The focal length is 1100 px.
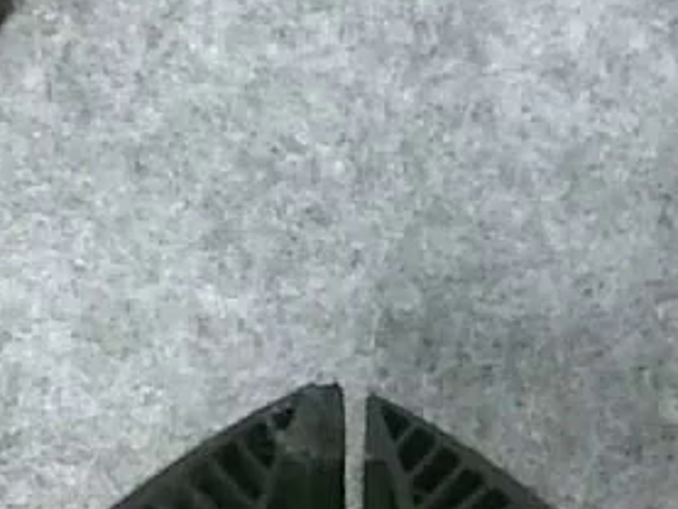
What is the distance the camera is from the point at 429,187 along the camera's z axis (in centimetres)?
14.1

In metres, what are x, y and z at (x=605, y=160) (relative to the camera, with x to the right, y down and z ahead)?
(0.034, -0.012, 0.138)

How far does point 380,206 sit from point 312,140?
0.041ft

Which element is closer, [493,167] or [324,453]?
[324,453]

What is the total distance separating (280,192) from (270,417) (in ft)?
0.113

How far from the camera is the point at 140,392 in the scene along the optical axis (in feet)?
0.472

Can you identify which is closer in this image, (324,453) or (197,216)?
(324,453)

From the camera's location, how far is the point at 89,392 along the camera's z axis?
145mm

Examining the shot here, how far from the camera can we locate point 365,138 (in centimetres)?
14.3

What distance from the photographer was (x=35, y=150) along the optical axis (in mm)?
149

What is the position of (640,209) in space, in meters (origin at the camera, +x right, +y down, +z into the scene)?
(0.038, -0.006, 0.137)

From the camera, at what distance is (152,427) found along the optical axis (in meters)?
0.143

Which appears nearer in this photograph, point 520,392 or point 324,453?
point 324,453

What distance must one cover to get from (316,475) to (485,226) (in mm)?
42

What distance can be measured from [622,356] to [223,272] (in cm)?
5.2

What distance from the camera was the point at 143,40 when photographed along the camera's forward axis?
0.487 feet

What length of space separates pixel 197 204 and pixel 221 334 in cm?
1.7

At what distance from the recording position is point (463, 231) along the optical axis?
14.0 cm

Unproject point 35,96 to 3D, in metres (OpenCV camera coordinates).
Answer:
(-0.040, -0.021, 0.150)

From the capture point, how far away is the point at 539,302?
138 mm
